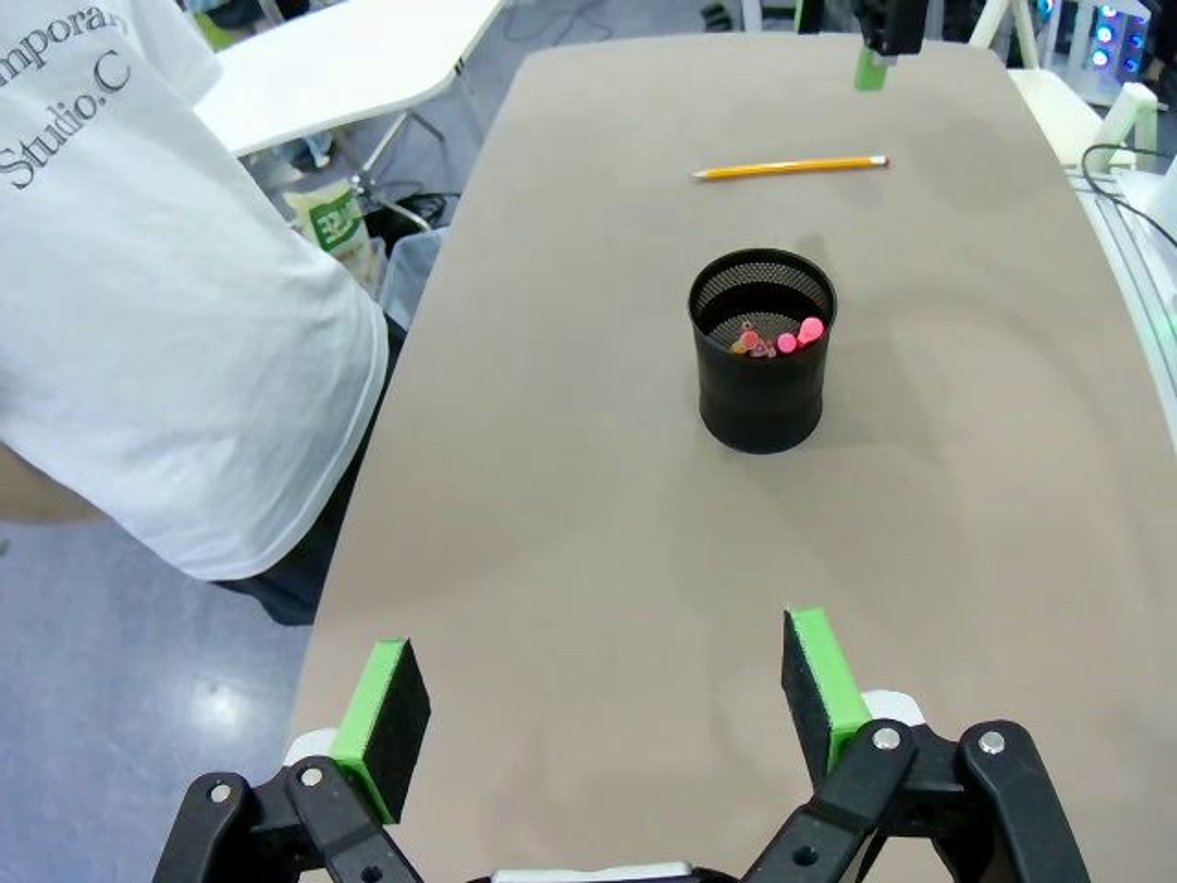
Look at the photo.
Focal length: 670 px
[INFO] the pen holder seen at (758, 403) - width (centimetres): 7.0
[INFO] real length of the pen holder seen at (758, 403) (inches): 4.9
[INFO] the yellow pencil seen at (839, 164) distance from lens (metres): 0.532
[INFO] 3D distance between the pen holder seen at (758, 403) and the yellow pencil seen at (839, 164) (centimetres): 31.0
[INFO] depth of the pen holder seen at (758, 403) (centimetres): 37.1
